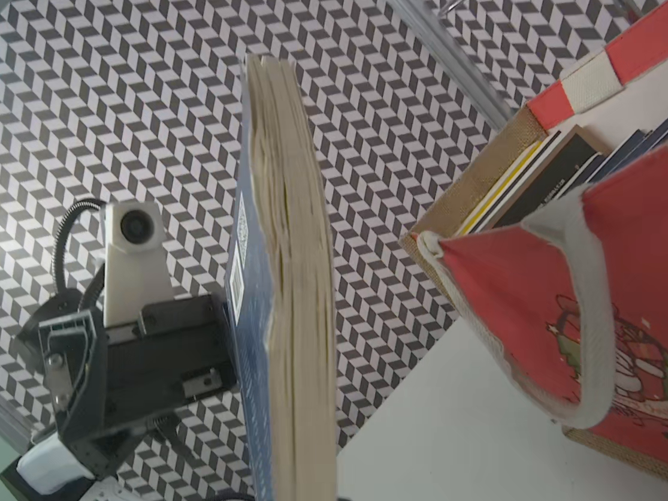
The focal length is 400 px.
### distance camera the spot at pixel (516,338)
0.312m

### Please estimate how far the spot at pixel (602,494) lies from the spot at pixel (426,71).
0.648m

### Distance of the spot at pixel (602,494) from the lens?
0.329m

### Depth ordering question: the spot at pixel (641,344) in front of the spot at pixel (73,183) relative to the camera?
Yes

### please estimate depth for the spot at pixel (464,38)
0.805m

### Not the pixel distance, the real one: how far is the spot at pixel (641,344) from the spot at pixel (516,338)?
0.088m

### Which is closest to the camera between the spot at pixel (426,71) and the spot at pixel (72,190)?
The spot at pixel (72,190)

